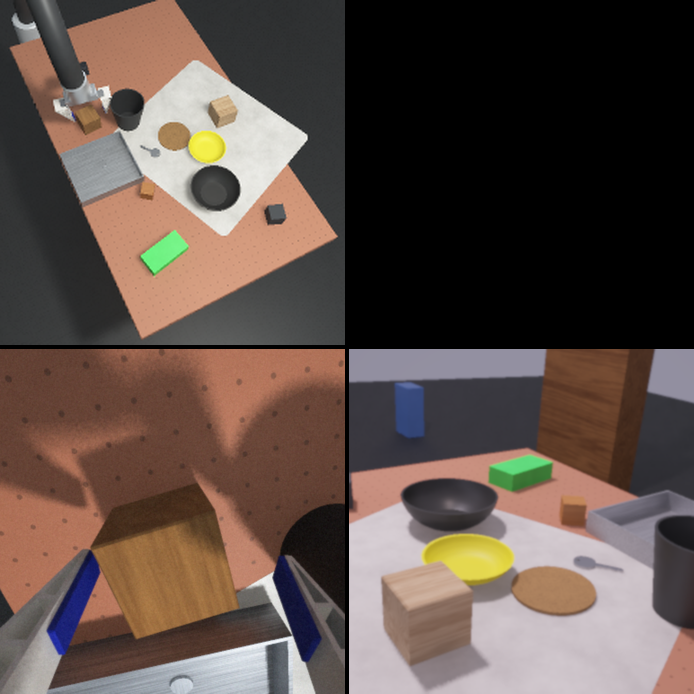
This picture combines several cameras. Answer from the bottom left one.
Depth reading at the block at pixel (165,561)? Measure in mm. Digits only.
98
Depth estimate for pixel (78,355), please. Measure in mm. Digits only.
114
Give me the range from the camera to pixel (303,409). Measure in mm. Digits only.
125
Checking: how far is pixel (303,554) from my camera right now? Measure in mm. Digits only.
126
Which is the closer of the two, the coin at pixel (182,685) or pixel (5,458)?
pixel (5,458)
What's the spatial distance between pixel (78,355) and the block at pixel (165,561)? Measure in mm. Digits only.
101
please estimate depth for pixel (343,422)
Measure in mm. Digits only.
129
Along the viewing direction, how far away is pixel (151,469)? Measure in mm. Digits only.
134
